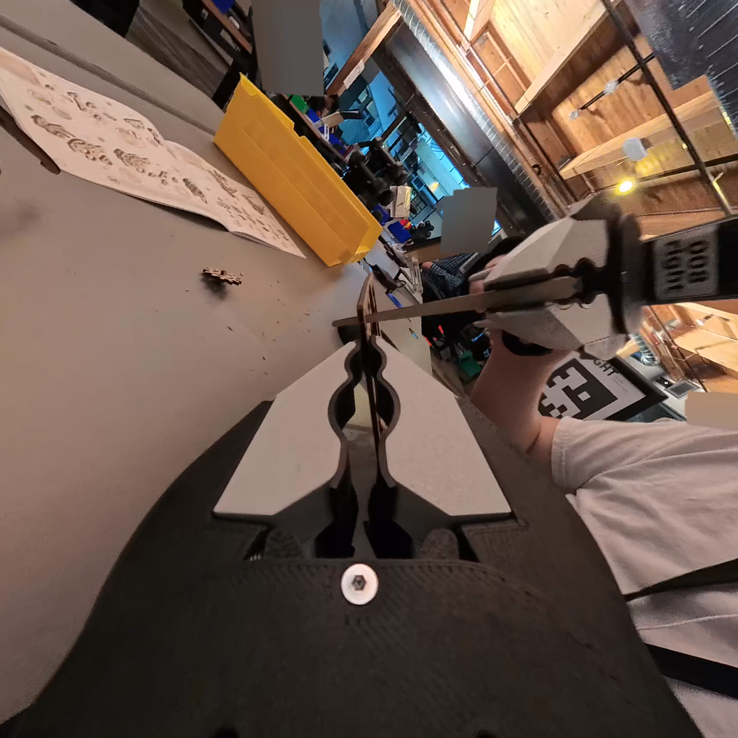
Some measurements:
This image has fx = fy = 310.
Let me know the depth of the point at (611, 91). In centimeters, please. 334.8 centimeters
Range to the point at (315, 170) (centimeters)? 48.1 centimeters
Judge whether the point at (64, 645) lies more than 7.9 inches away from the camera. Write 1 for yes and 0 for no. 0
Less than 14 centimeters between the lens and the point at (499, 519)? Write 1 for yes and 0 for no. 1
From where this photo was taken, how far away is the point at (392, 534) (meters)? 0.217 meters
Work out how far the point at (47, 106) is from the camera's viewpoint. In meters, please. 0.236 meters
